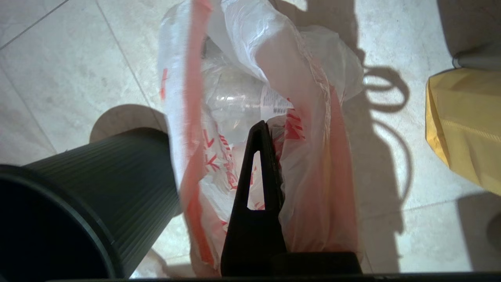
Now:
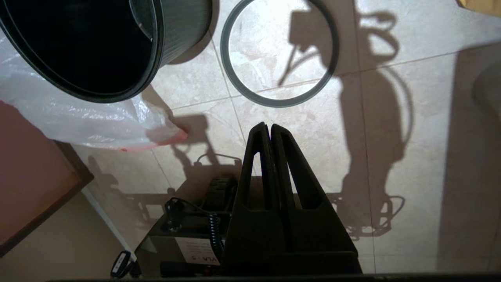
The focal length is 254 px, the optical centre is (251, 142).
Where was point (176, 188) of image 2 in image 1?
out of view
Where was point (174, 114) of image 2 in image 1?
[168, 264]
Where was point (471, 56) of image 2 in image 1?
[474, 203]
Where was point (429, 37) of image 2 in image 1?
[420, 187]
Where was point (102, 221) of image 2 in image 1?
out of view
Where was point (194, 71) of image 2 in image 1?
[183, 224]
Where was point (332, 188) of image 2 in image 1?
out of view
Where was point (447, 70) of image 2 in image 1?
[450, 217]
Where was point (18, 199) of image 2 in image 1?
out of view
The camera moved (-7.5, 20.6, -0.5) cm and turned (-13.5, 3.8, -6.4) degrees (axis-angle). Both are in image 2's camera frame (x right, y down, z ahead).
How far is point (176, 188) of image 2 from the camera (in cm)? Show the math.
In image 1: out of view, so can't triangulate
Depth by eye ≈ 85.1 cm
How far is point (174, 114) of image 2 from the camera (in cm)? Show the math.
In image 1: (168, 264)
Lens distortion: small
Without the rotation = (168, 264) rotated by (13.5, -3.8, 6.4) degrees = (147, 189)
Disparity in y = 189 - 114 = 75 px
Pixels from centre = 189 - 142 = 47 px
Depth = (focal length * move down - pixels from centre * move ahead) / disparity = (254 * 20.6 - 47 * (-0.5)) / 75 = (5232.4 - (-23.5)) / 75 = 5255.9 / 75 = 70.1 cm
